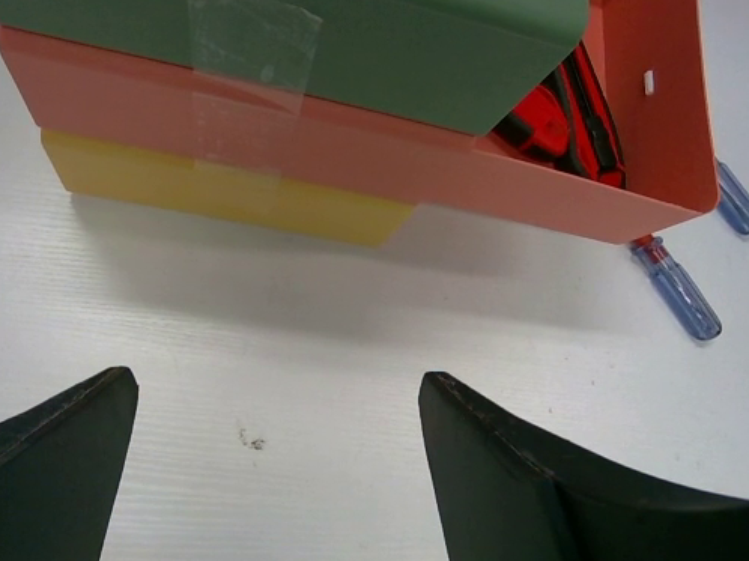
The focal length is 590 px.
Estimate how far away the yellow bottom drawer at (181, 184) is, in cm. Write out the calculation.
Actual size ≈ 19.4 cm
Opposite edges: (51, 159), (398, 227)
Size in pixels = √((398 − 51)² + (227 − 159)²) = 354 px
Depth = focal length × actual size ÷ size in pixels = 590 × 19.4 ÷ 354 = 32.3 cm
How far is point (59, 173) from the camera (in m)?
0.328
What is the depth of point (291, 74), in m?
0.216
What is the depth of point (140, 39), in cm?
20.7
